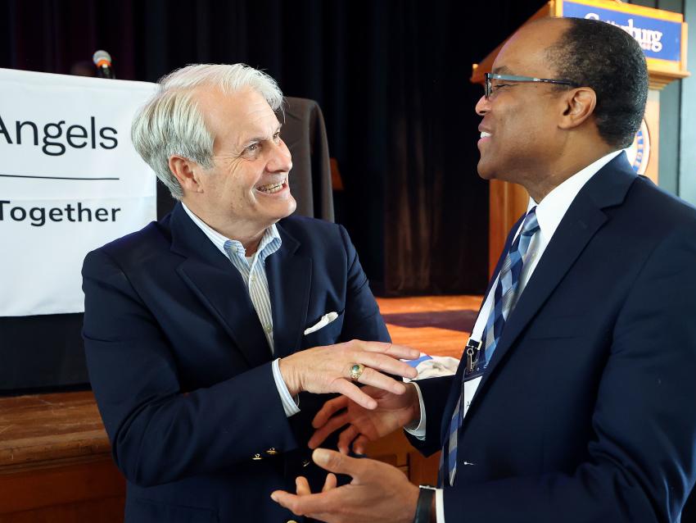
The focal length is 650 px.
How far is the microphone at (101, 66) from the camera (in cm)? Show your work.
Edge pixels: (101, 49), (104, 78)
Real size across the line of sight ≈ 9.6 cm
Apparent size = √((104 - 101)² + (78 - 49)²) = 29 px
Distance from the camera = focal length · real size / apparent size = 650 · 9.6 / 29 = 215.2 cm
